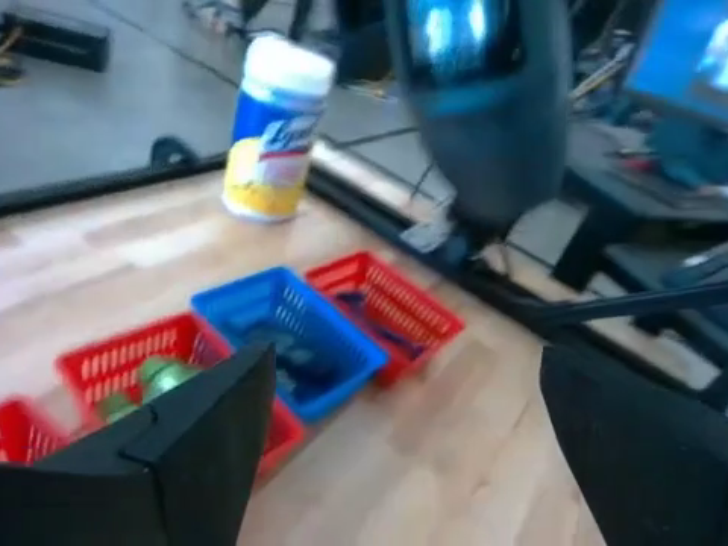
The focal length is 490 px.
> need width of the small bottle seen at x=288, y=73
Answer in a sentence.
For the small bottle seen at x=288, y=73, the width is 0.097 m.
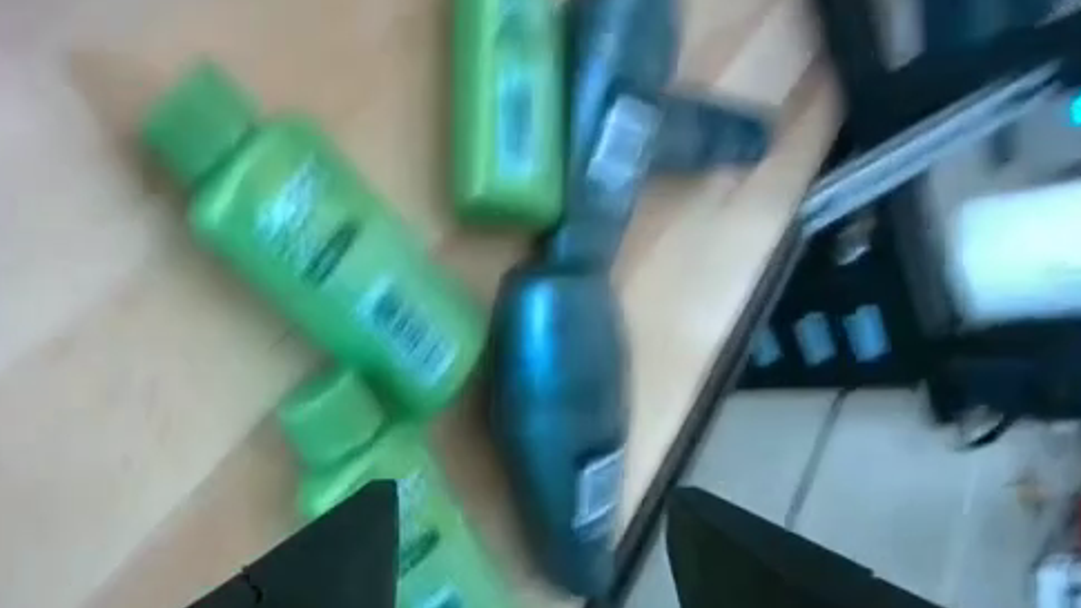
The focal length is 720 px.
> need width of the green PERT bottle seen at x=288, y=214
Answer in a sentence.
For the green PERT bottle seen at x=288, y=214, the width is 0.037 m.
